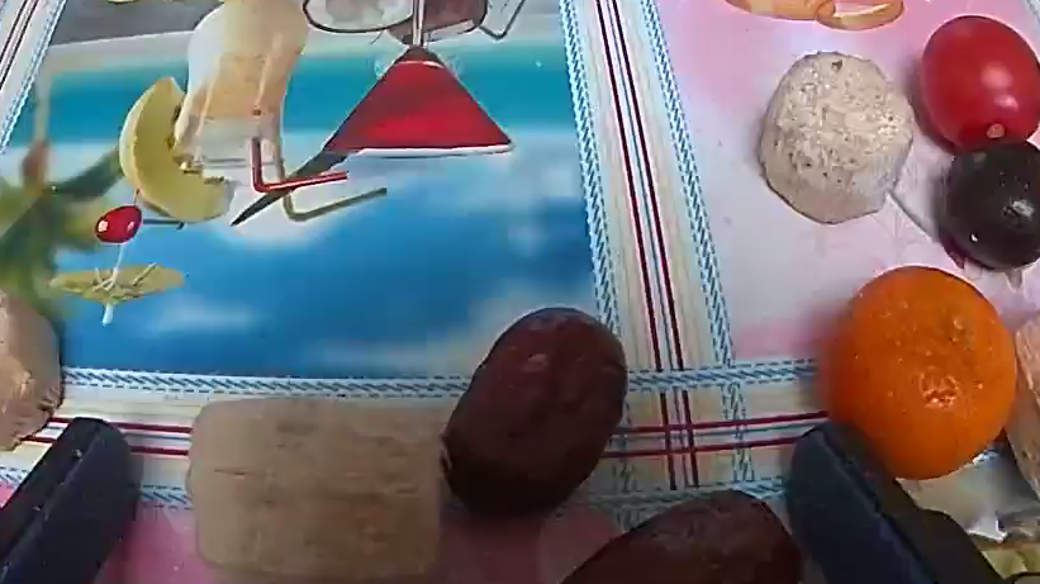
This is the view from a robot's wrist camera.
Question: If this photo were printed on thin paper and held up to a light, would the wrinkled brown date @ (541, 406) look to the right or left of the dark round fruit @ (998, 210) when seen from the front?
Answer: left

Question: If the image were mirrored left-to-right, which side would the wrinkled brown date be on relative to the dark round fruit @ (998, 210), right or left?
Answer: right

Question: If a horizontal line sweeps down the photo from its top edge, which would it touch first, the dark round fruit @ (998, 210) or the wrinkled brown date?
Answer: the dark round fruit

